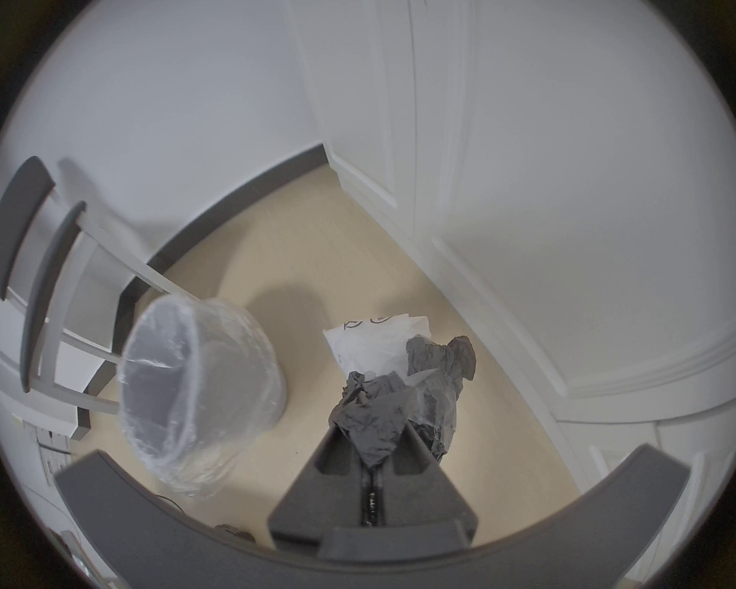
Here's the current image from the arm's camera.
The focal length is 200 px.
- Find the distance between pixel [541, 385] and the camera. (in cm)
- 21.6 centimetres
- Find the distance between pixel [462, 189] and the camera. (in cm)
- 19.4 centimetres
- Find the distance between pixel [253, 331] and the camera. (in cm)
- 23.6 centimetres
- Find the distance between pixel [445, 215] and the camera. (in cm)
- 24.8 centimetres
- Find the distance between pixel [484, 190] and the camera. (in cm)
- 16.8 centimetres
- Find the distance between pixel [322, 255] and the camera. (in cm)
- 51.1 centimetres
